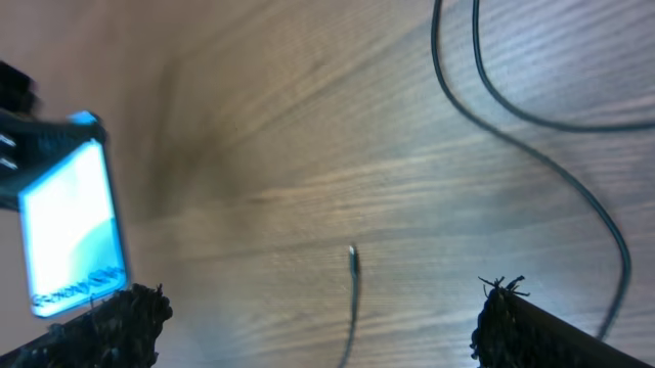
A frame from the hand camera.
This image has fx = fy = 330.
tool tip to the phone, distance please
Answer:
Distance from the claw tips to the phone is estimated at 26.3 centimetres.
